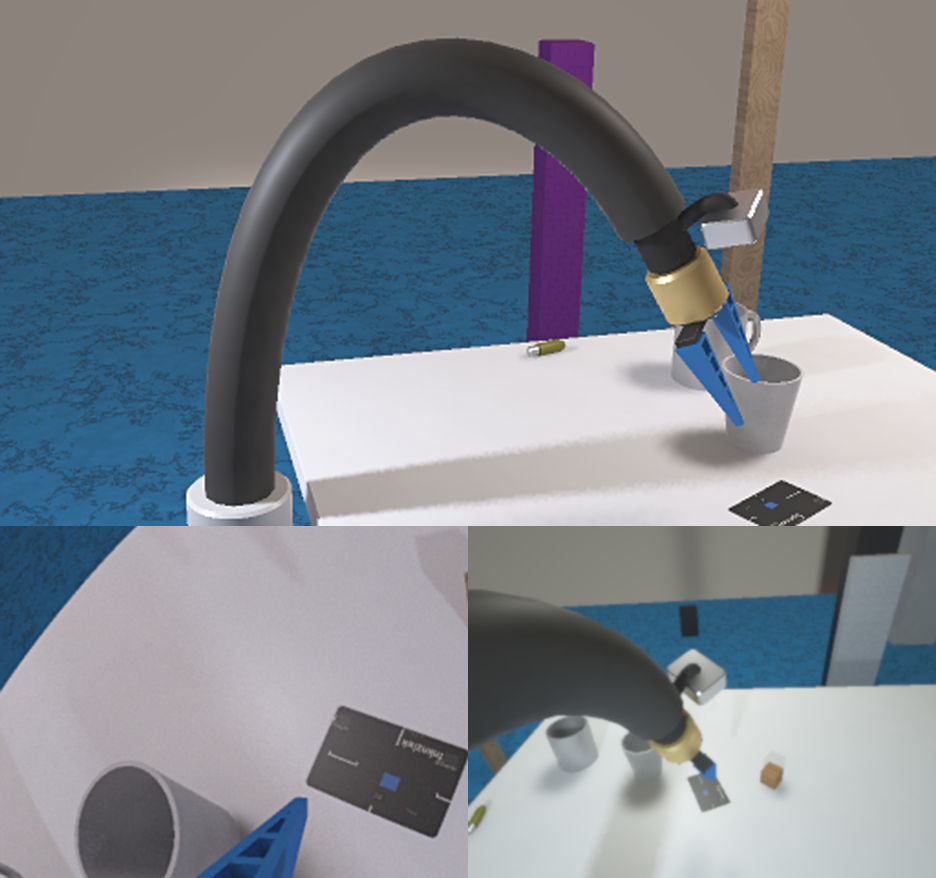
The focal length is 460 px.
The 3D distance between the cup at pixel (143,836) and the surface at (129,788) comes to 0.04 metres.
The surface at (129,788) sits 0.27 metres from the camera.
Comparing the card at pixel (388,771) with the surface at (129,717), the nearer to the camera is the card at pixel (388,771).
